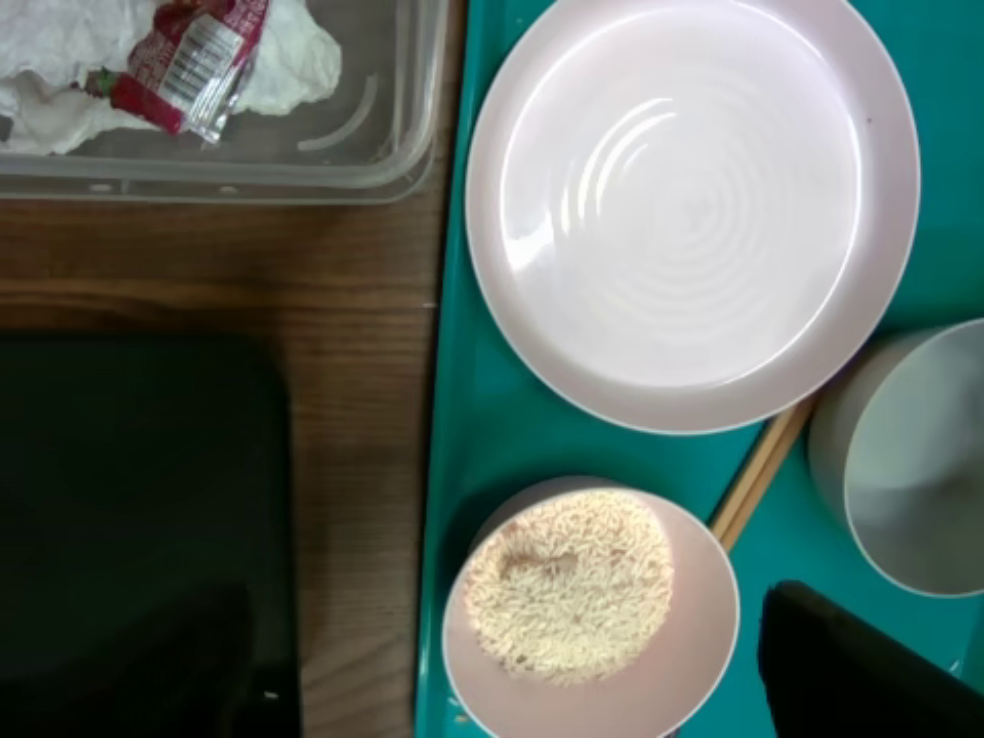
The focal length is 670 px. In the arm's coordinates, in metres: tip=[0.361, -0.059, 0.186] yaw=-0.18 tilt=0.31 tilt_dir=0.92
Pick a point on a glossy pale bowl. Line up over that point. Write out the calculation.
Glossy pale bowl: pixel (962, 406)
Spot straight below the gripper: (444, 375)
Error right in the image: about 0.247 m
Error up in the image: about -0.021 m
Image right, in the arm's axes = (cos(yaw), sin(yaw)) = (cos(-0.18), sin(-0.18)) = (0.984, -0.179)
Image up, in the arm's axes = (-sin(yaw), cos(yaw)) = (0.179, 0.984)
Move = error right * image right + error up * image up = 0.247 * (0.984, -0.179) + (-0.021) * (0.179, 0.984) = (0.239, -0.065) m
New position = tip + move = (0.361, -0.059) + (0.239, -0.065) = (0.600, -0.124) m
Length of the move = sqrt(0.239^2 + (-0.065)^2) = 0.248 m
Lined up before moving (within 0.02 m)? 0.248 >= 0.02, so no
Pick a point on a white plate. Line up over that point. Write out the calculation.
White plate: pixel (693, 165)
Spot straight below the gripper: (444, 375)
Error right in the image: about 0.103 m
Error up in the image: about 0.085 m
Image right, in the arm's axes = (cos(yaw), sin(yaw)) = (cos(-0.18), sin(-0.18)) = (0.984, -0.179)
Image up, in the arm's axes = (-sin(yaw), cos(yaw)) = (0.179, 0.984)
Move = error right * image right + error up * image up = 0.103 * (0.984, -0.179) + 0.085 * (0.179, 0.984) = (0.117, 0.065) m
New position = tip + move = (0.361, -0.059) + (0.117, 0.065) = (0.478, 0.006) m
Length of the move = sqrt(0.117^2 + 0.065^2) = 0.134 m
Lined up before moving (within 0.02 m)? 0.134 >= 0.02, so no
